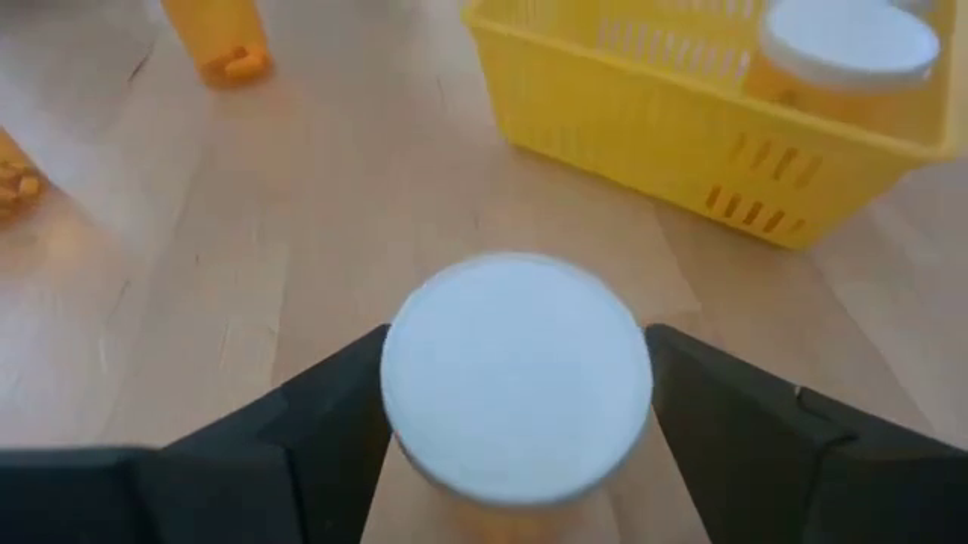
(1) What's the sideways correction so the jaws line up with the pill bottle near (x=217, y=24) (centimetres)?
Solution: Roughly 13.9 centimeters left for the pill bottle near (x=217, y=24).
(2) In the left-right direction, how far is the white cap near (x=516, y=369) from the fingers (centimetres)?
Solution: 0.5 centimeters left to line up with the white cap near (x=516, y=369).
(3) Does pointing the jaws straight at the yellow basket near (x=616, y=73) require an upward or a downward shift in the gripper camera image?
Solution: The answer is up.
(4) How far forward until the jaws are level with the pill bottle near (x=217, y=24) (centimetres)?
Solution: 16.4 centimeters in the pointing direction.
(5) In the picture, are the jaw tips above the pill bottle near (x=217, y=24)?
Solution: No.
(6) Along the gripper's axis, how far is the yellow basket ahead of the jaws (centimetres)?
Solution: About 7.1 centimeters.
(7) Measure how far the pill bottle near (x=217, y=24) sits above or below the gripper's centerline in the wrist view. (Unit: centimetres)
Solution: Just 8.5 centimeters up.
